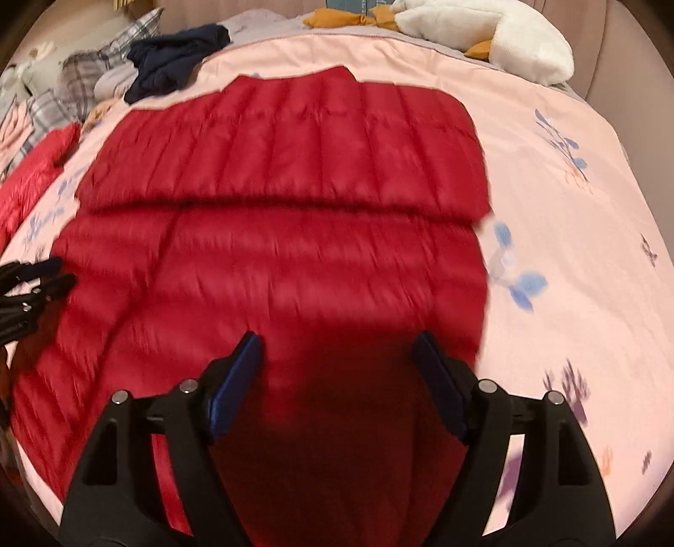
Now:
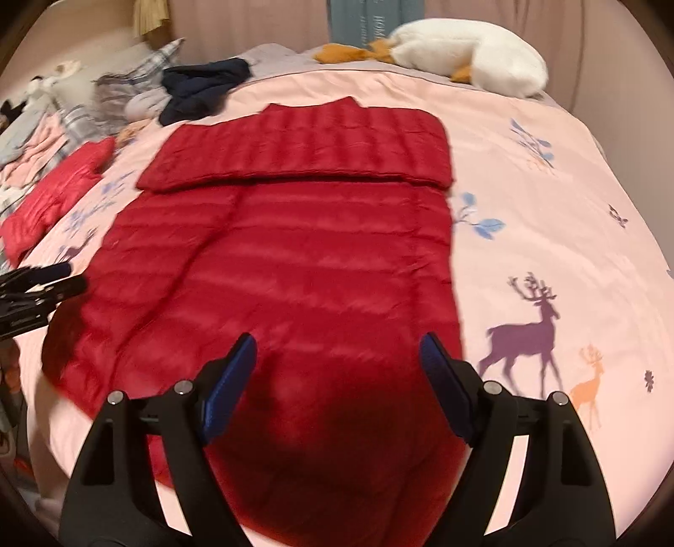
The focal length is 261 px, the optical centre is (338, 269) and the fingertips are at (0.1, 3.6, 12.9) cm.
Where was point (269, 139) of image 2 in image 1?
[214, 136]
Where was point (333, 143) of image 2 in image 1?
[308, 145]
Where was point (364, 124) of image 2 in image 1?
[358, 109]
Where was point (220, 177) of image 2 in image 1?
[146, 202]
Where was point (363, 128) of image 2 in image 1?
[356, 116]
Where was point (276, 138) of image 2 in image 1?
[224, 135]
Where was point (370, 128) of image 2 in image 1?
[367, 115]
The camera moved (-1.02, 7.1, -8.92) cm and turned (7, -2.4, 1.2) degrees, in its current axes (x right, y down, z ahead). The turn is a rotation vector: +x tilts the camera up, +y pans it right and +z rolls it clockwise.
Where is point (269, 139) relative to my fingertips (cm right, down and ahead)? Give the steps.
Match in image 1: (214, 136)
Lens distortion: too large to triangulate
Estimated depth ≈ 26.9 cm
Right of the camera ≈ -8.0 cm
Down from the camera ≈ -15.2 cm
From the fingertips = (right, down, depth) - fingertips = (-8.0, -15.2, 26.9) - (0.1, 3.6, 12.9) = (-8.1, -18.8, 14.0) cm
Between the fingers? no
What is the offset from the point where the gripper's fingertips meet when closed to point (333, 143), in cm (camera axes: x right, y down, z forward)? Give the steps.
Match in image 1: (308, 145)
Lens distortion: too large to triangulate
Estimated depth ≈ 25.5 cm
Right of the camera ≈ -0.5 cm
Down from the camera ≈ -13.4 cm
From the fingertips = (right, down, depth) - fingertips = (-0.5, -13.4, 25.5) - (0.1, 3.6, 12.9) = (-0.6, -17.0, 12.6) cm
Between the fingers? no
